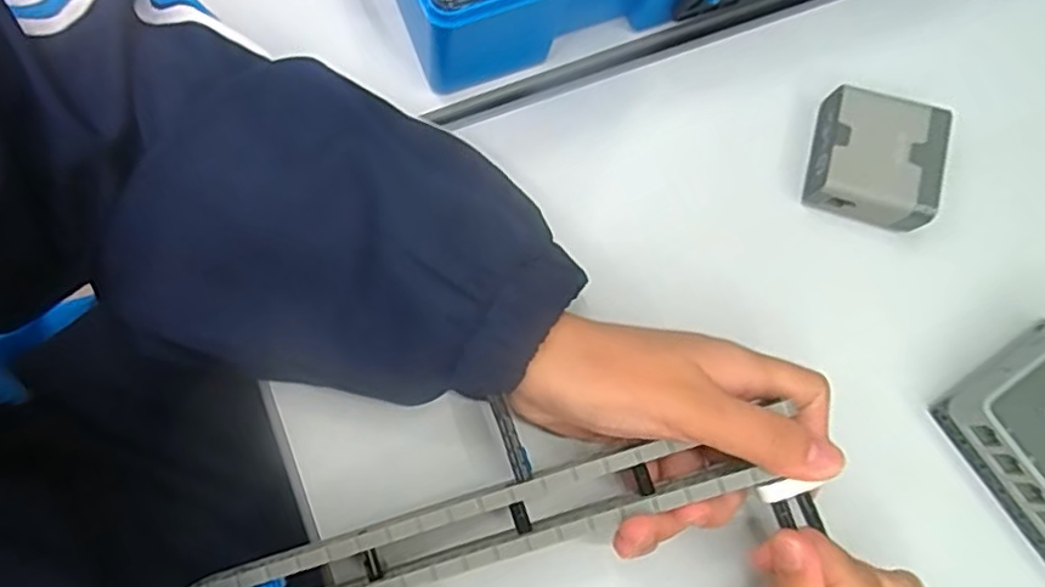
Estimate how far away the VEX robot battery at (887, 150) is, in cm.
33.3
